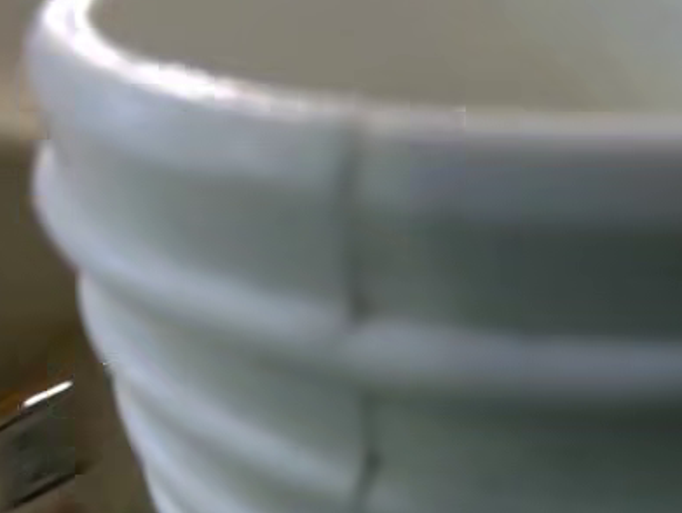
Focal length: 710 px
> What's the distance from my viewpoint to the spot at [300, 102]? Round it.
about 6 cm
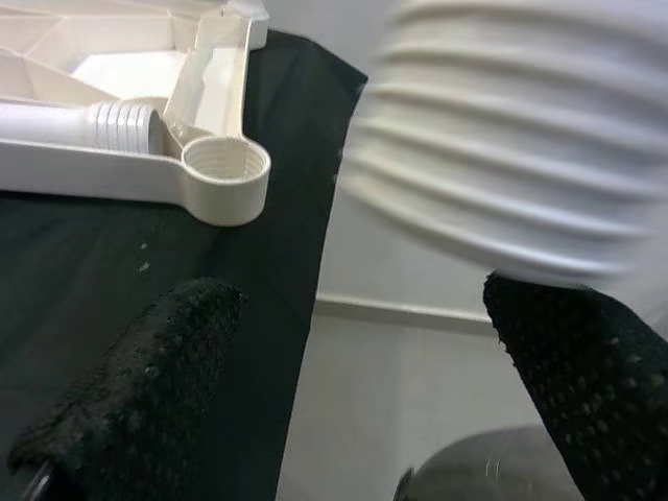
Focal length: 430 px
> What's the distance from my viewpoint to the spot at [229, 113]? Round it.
about 36 cm
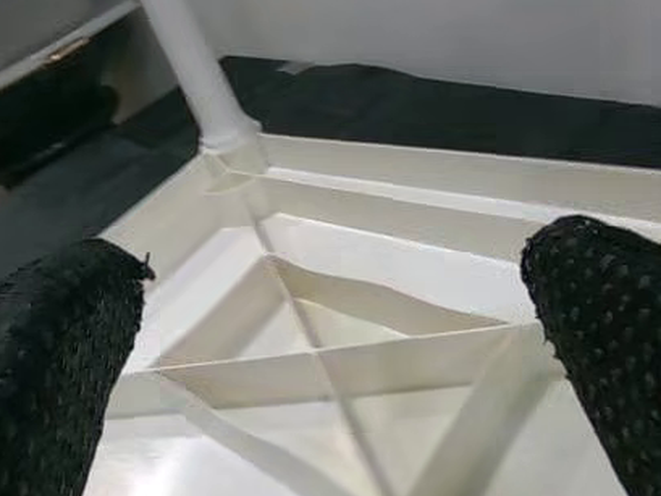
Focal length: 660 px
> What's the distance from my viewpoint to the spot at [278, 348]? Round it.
about 36 cm
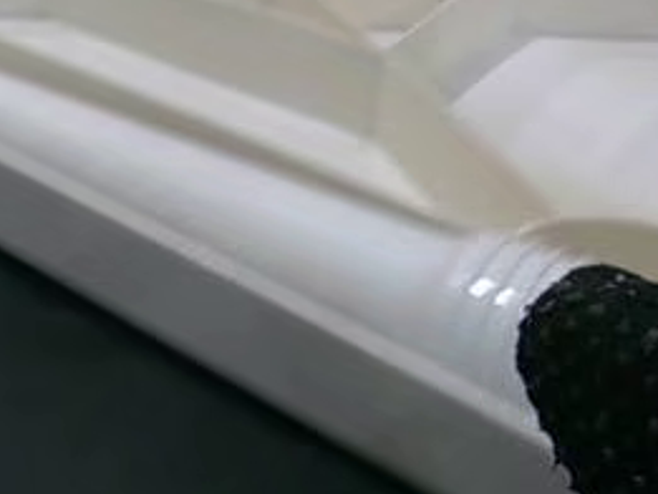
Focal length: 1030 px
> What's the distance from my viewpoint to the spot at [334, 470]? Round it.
about 23 cm
